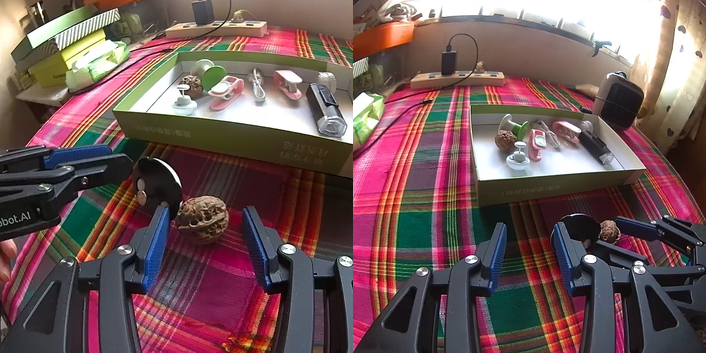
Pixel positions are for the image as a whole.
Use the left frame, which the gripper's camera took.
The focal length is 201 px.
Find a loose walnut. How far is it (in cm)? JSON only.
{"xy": [201, 224], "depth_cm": 10.7}
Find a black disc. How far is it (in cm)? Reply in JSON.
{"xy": [158, 185], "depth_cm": 12.9}
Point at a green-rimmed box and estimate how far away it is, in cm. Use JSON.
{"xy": [254, 140], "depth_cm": 14.0}
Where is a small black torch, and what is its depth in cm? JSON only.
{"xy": [326, 108], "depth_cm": 15.5}
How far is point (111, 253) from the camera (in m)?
0.072
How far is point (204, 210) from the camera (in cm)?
11.1
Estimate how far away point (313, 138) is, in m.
0.117
